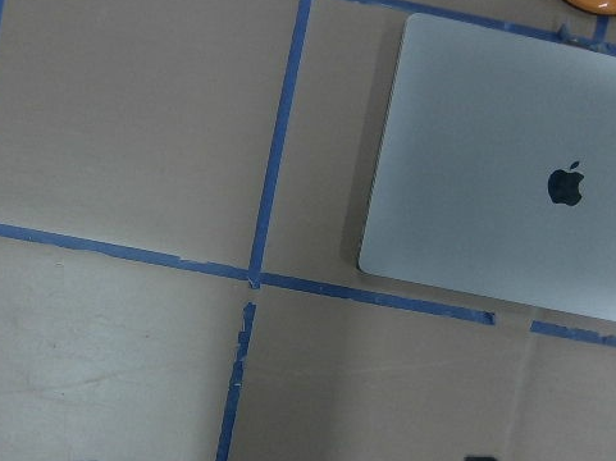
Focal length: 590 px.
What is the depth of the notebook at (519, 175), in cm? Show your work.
Physical size: about 21.3 cm
Opposite edges: (496, 297), (545, 41)
Apparent size = sqrt((545 - 496)^2 + (297 - 41)^2) = 261 px
Distance = focal length * physical size / apparent size = 590 * 21.3 / 261 = 48.1 cm
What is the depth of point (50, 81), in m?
0.472
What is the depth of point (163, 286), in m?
0.484
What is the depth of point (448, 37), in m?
0.479
